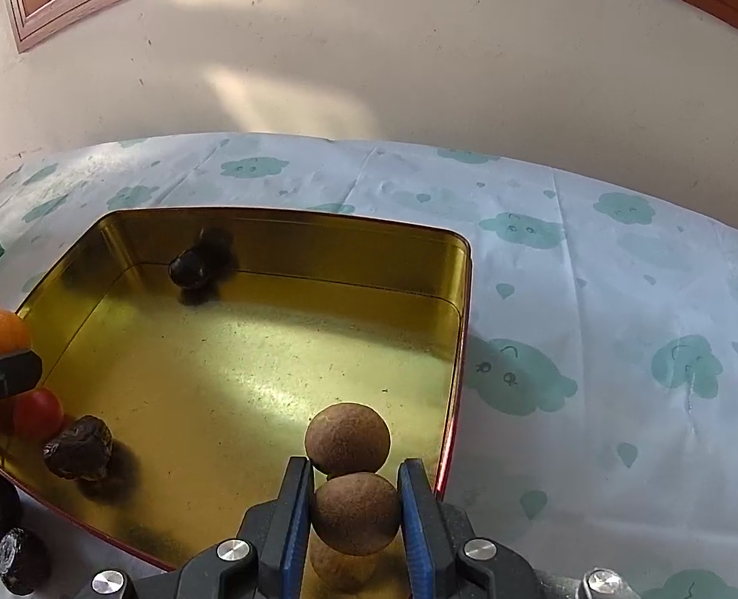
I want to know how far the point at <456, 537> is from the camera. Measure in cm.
7.3 centimetres
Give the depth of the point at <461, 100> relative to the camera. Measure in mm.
452 millimetres
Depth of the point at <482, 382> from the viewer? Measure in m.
0.198 metres
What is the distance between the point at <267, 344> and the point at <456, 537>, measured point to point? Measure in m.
0.164 metres
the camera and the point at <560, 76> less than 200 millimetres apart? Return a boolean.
false
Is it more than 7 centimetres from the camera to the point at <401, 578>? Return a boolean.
true
